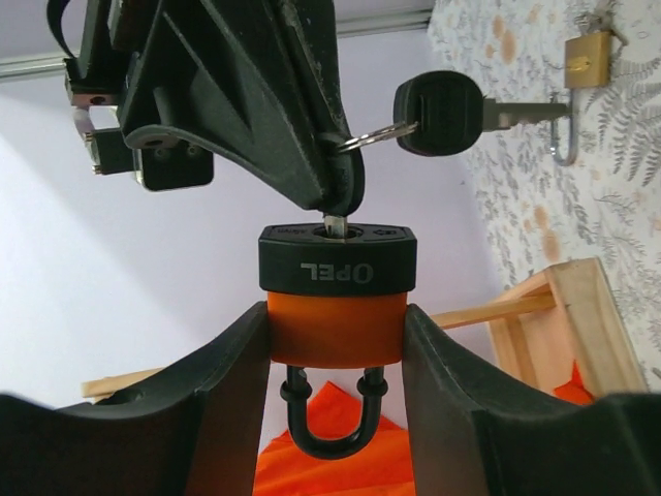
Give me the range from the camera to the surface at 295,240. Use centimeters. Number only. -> 12.8
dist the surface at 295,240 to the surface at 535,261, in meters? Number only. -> 0.540
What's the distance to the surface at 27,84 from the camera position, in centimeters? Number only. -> 87.0
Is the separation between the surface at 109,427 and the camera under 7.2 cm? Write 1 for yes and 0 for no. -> 1
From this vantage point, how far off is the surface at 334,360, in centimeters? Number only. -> 13.0
